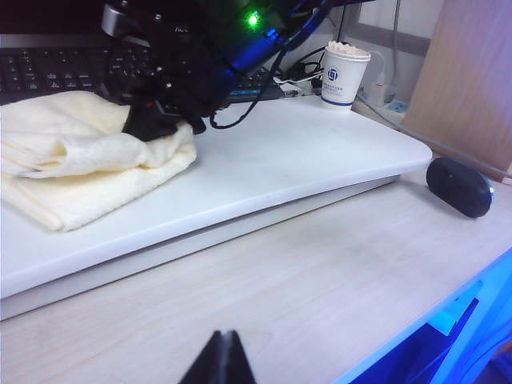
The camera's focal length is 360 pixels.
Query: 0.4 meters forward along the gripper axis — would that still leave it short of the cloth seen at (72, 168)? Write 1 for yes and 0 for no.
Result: 0
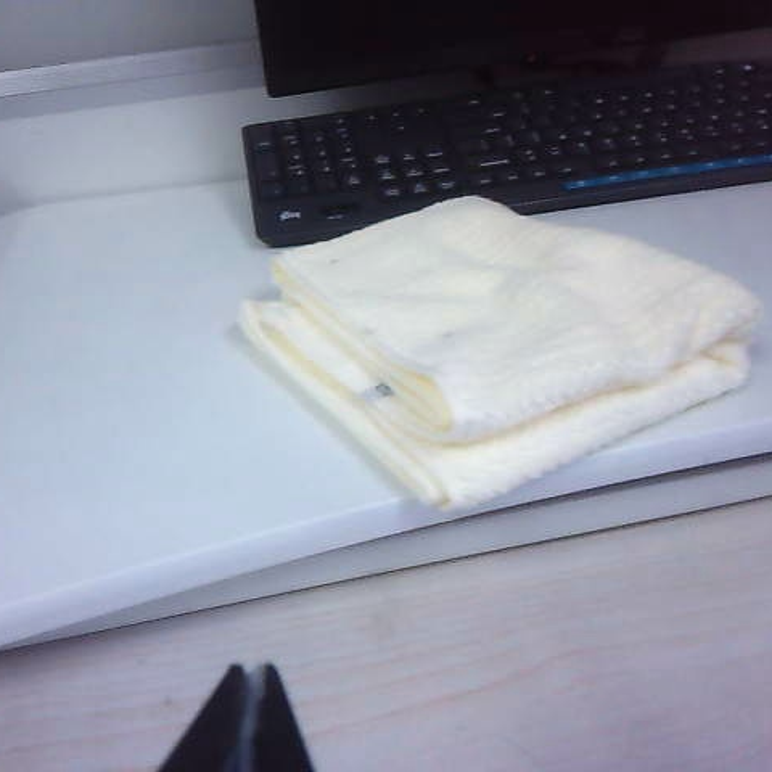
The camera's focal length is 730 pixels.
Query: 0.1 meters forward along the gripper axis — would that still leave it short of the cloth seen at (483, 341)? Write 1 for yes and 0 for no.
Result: 1
